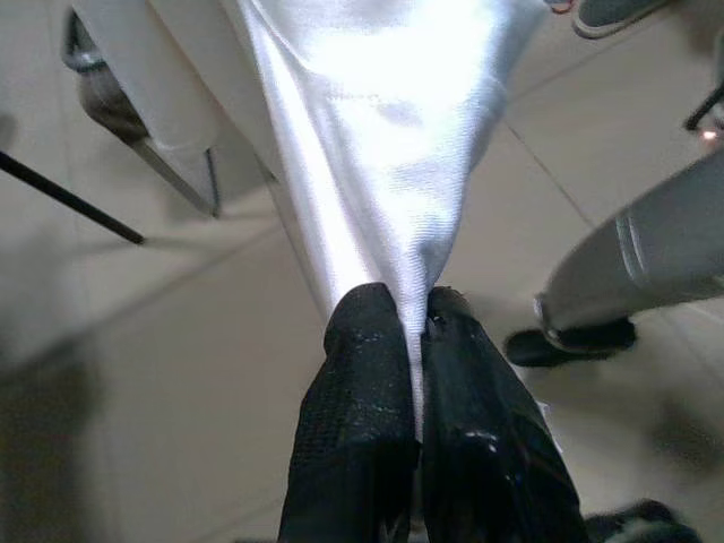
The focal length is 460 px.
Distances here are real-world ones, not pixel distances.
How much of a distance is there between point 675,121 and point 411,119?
110.1cm

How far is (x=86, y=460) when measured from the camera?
100.3cm

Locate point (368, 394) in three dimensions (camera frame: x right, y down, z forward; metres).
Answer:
(0.000, 0.017, 0.062)

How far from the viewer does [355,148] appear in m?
0.094

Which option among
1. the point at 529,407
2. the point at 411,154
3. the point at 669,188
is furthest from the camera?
the point at 669,188

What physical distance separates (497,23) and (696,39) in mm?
1229

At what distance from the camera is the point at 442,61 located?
9.2 cm

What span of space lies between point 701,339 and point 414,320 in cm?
97.6

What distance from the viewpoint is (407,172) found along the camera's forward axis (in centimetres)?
8.6

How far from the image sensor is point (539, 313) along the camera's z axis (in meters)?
0.584

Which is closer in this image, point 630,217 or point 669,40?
point 630,217

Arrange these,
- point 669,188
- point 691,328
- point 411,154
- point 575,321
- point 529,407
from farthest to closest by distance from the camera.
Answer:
point 691,328
point 575,321
point 669,188
point 411,154
point 529,407

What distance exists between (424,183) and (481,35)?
3.3 centimetres

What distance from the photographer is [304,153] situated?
0.116 metres

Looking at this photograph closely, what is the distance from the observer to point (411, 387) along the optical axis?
0.067 m

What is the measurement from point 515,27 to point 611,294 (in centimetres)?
38.8

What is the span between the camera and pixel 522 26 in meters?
0.092

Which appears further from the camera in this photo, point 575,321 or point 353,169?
point 575,321

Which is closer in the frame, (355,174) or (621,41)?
(355,174)

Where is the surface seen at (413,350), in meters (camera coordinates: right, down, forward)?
(0.007, 0.013, 0.075)

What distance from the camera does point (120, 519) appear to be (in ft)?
3.063

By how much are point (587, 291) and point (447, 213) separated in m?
0.421

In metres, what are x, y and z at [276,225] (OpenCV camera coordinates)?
(-0.219, -0.103, 1.101)
